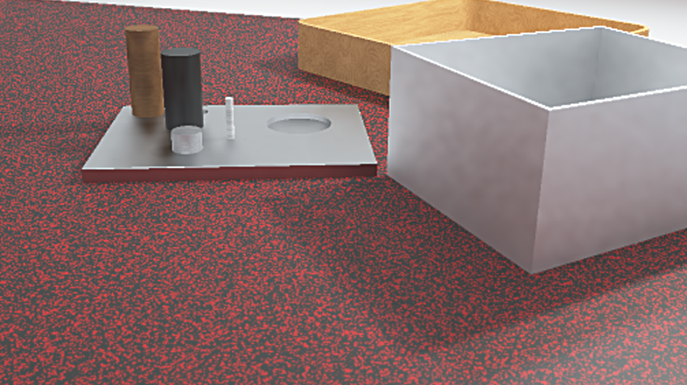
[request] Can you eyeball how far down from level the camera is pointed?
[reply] 24 deg
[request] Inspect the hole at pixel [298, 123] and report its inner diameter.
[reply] 50 millimetres
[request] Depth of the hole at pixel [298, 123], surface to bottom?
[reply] 4 millimetres
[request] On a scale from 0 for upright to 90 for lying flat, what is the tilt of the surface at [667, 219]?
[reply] 0 deg
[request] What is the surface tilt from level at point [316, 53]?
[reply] 90 deg
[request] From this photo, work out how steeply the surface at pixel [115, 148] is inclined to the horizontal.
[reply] 0 deg
